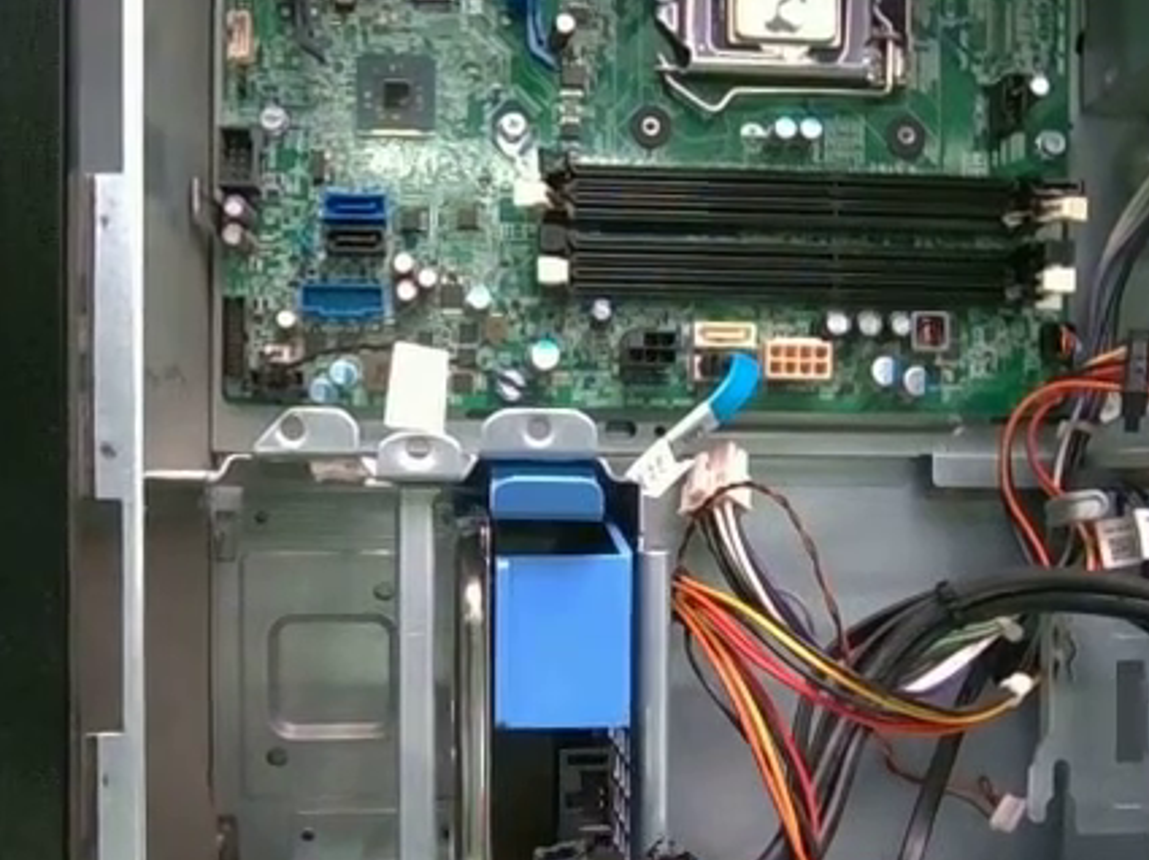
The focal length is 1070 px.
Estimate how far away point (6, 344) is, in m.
0.14
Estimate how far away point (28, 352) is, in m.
0.14
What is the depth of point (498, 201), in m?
0.30
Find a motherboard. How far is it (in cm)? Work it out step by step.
Pixel: (598, 117)
Opposite edges: (220, 125), (1069, 125)
Span in pixels = 1069 − 220 = 849 px
True span ≈ 24.8 cm
Depth = focal length × true span / span in pixels = 1070 × 24.8 / 849 = 31.3 cm
